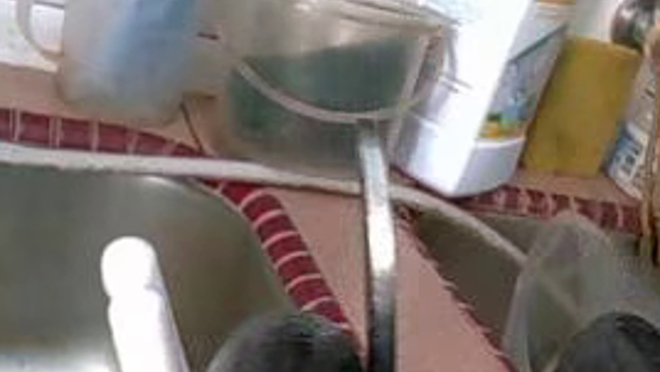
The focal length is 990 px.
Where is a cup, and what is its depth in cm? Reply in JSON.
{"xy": [129, 25], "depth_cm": 49.1}
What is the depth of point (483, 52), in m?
0.540
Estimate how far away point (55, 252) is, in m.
0.502
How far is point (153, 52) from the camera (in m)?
0.502
